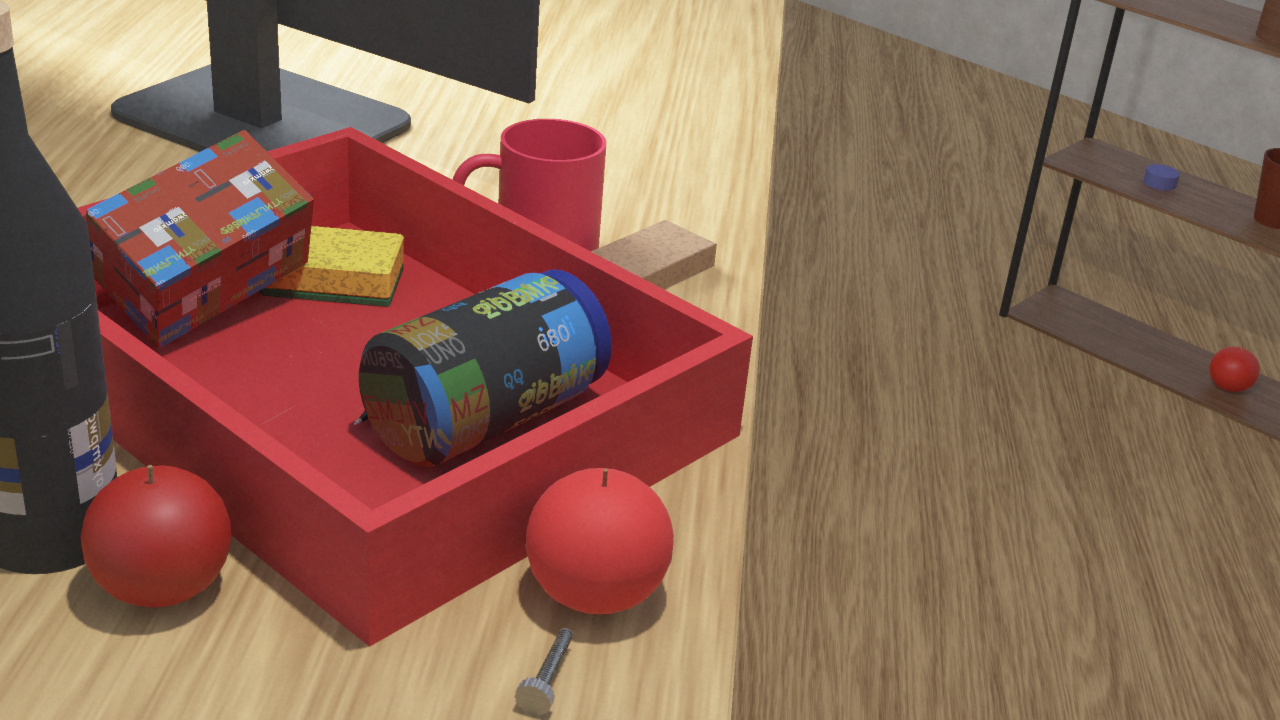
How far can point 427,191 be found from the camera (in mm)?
1127

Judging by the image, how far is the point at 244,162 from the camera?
103.9 cm

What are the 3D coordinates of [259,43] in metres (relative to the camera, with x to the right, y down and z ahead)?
(-0.315, -0.262, 1.292)

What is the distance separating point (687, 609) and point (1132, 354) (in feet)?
6.33

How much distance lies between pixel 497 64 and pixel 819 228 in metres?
1.79

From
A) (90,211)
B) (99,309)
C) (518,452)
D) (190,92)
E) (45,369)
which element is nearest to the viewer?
(45,369)

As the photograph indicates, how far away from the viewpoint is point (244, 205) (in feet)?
3.34

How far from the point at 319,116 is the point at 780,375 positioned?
1.25m

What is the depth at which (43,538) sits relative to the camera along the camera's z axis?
827 mm

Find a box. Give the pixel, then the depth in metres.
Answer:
[661, 253], 1.170 metres

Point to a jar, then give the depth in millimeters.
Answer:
(483,365), 915 millimeters

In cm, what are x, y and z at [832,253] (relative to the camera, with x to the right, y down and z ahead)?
(35.2, -19.5, 285.2)

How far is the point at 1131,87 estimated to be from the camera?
138.46 inches

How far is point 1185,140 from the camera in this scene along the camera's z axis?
3459 mm

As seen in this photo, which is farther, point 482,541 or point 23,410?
point 482,541

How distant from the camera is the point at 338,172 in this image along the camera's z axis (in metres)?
1.18

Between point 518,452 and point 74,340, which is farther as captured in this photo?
point 518,452

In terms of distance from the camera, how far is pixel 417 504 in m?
0.79

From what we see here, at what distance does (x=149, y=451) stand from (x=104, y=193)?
383mm
